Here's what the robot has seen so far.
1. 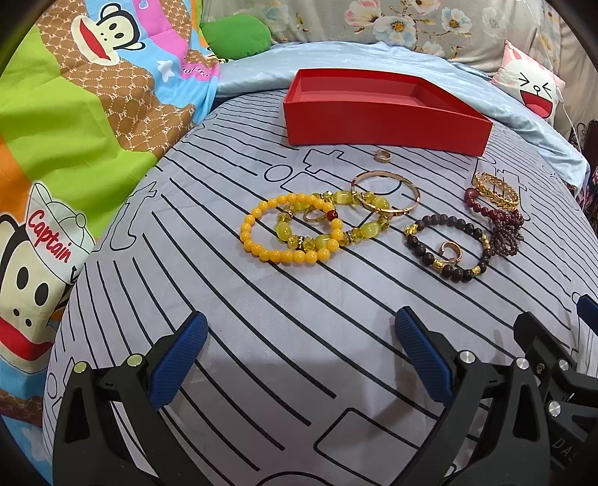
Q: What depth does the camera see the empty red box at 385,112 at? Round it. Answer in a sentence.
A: It's 19 cm away.
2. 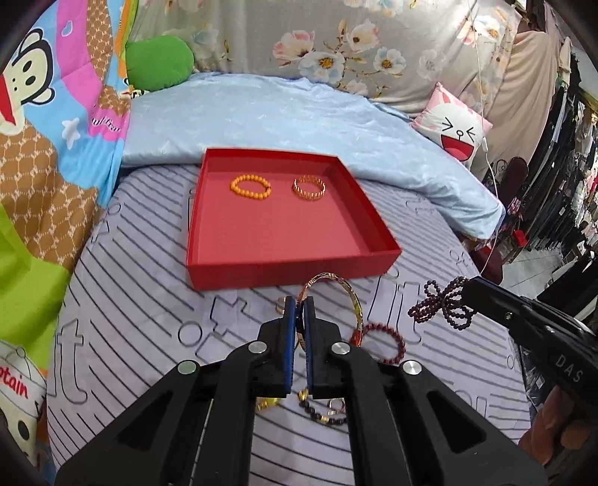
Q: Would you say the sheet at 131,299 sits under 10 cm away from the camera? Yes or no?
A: no
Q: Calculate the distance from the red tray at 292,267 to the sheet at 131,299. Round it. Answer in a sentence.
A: The distance is about 18 cm.
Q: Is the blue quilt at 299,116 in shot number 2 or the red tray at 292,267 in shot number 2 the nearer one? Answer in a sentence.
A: The red tray is closest.
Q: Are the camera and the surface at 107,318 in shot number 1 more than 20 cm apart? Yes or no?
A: no
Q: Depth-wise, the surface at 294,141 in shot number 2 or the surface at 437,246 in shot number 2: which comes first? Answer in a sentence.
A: The closer one is the surface at 437,246 in shot number 2.
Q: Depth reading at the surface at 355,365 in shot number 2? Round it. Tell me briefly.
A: 7 cm from the camera.
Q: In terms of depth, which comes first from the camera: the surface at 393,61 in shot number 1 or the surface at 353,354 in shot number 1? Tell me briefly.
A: Looks like the surface at 353,354 in shot number 1.
